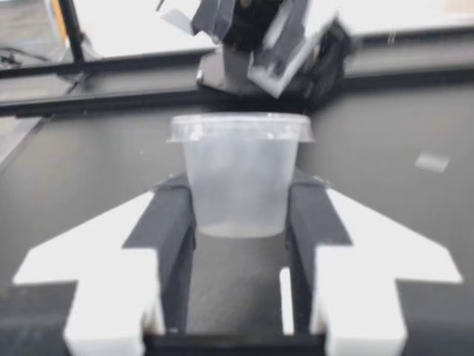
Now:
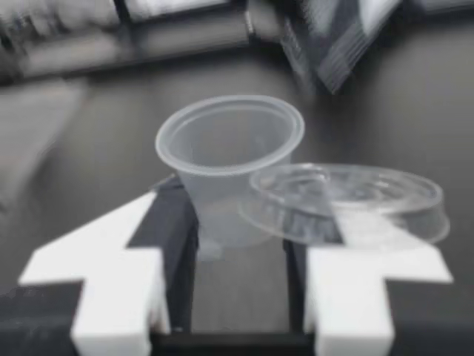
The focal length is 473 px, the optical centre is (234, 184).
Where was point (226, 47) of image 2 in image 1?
[176, 94]
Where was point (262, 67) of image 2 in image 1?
[209, 114]
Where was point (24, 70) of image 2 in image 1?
out of view
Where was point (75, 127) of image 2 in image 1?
[23, 160]
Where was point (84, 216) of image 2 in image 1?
[29, 243]
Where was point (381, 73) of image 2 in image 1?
[316, 126]
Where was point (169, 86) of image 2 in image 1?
[120, 127]
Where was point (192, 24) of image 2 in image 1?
[144, 72]
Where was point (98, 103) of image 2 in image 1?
[48, 139]
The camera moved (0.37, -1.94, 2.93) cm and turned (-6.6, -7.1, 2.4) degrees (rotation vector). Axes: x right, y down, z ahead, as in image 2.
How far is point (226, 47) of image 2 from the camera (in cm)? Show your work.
In image 1: (176, 94)
Lens distortion: small
With the camera's turn undone = (176, 94) rotated by (6.6, 7.1, -2.4) degrees = (229, 38)
Shift in y = 38 - 47 = -9 px, too small to triangulate
Estimated depth ~ 62.0 cm
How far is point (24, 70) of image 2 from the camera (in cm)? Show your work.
In image 1: out of view, so can't triangulate
Estimated depth ~ 72.6 cm
